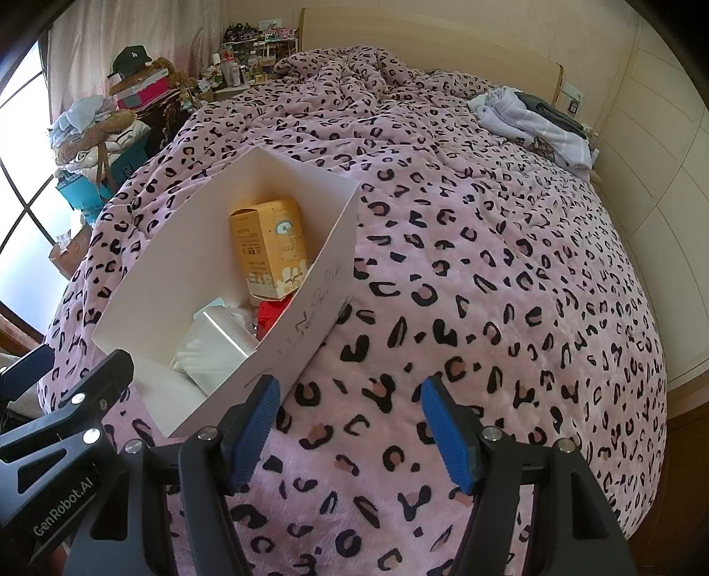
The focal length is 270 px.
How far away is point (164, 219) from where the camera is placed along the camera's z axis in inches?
16.09

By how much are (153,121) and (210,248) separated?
1.251 meters

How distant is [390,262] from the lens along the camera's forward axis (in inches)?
14.93

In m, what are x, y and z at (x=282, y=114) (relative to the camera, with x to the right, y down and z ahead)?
(-0.206, -0.590, 0.672)

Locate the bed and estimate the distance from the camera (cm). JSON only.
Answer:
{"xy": [487, 265], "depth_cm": 39.1}

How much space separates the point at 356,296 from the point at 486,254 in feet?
0.758

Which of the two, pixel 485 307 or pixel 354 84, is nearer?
pixel 485 307

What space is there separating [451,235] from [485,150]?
0.482 metres

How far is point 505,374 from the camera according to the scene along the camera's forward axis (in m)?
0.312

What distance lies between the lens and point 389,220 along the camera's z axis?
0.426 m

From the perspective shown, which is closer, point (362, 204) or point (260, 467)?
point (260, 467)

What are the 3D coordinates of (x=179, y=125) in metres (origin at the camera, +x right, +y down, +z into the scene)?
(-0.867, -0.924, 0.960)

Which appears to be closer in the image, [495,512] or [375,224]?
[495,512]

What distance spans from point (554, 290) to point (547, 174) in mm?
542

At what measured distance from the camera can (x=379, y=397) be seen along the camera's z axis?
0.997ft

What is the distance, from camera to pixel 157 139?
2.859 feet

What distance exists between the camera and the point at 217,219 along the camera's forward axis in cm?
20.7

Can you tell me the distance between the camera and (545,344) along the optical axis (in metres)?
0.331
